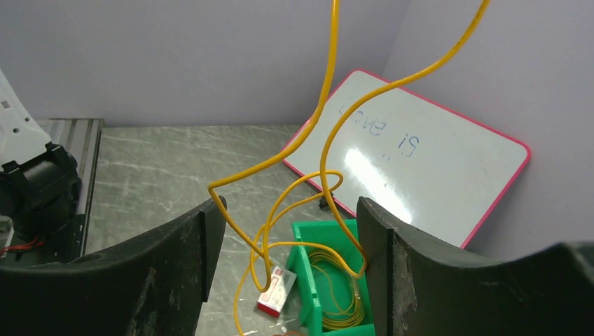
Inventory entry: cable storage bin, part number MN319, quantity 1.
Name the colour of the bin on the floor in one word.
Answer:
Green
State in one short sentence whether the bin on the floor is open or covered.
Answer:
The bin is open at the top.
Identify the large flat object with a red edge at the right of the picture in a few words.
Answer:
A whiteboard with faint writing
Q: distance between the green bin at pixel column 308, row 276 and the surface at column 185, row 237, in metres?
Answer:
0.350 metres
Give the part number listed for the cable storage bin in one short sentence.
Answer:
The part number is MN319.
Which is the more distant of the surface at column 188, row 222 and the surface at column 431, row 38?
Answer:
the surface at column 431, row 38
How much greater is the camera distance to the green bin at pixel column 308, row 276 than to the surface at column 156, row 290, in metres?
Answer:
0.341 metres
